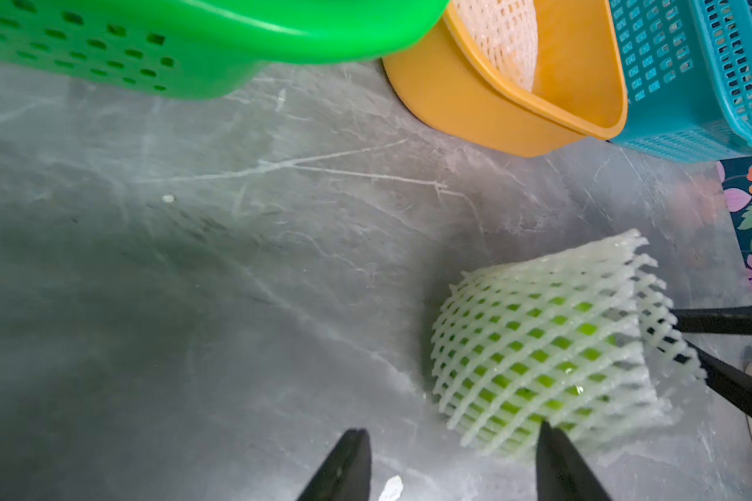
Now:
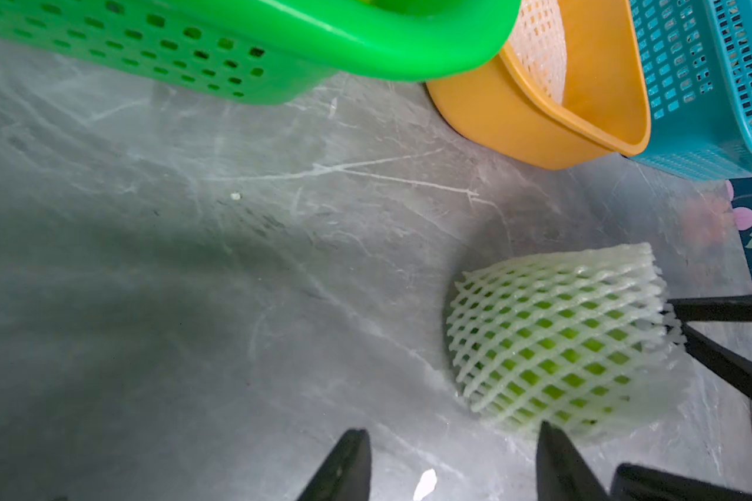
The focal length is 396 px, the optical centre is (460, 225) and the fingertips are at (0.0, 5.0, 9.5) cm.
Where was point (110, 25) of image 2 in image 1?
out of view
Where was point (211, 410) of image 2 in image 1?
[143, 429]
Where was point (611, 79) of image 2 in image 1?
[585, 61]
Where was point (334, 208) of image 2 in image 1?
[283, 207]
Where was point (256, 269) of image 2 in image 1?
[193, 275]
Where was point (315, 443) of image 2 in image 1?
[265, 457]
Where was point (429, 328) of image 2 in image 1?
[393, 329]
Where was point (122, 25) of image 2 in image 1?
out of view
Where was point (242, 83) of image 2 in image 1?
[158, 75]
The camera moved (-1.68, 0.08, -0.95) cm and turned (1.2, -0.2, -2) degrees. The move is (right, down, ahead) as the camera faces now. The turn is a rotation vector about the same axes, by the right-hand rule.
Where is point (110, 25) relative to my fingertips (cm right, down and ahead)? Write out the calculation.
In image 1: out of view, so can't triangulate
Estimated depth ≈ 9.7 cm
Right of the camera ≈ -8.6 cm
Down from the camera ≈ -4.6 cm
From the fingertips = (right, down, depth) − fingertips = (-8.6, -4.6, 9.7) − (0.0, 5.0, 9.5) = (-8.6, -9.6, 0.2) cm
Would the fingertips close on that exact spot? no
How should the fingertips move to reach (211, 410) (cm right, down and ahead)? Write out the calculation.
In image 1: (143, 429)
Lens distortion: small
Without the rotation = (143, 429) rotated by (-1.2, 0.2, 2) degrees = (135, 428)
Shift in x = 135 − 211 = -76 px
Pixels from centre = 135 − 460 = -325 px
Depth = (focal length × move right − pixels from centre × move ahead) / shift = (396 × (-1.68) − (-325) × (-0.95)) / (-76) = (-665.28 − 308.75) / (-76) = -974.03 / (-76) = 12.8 cm
Right of the camera ≈ -8.1 cm
Down from the camera ≈ 5.6 cm
From the fingertips = (right, down, depth) − fingertips = (-8.1, 5.6, 12.8) − (0.0, 5.0, 9.5) = (-8.1, 0.6, 3.3) cm
Would the fingertips close on that exact spot? no
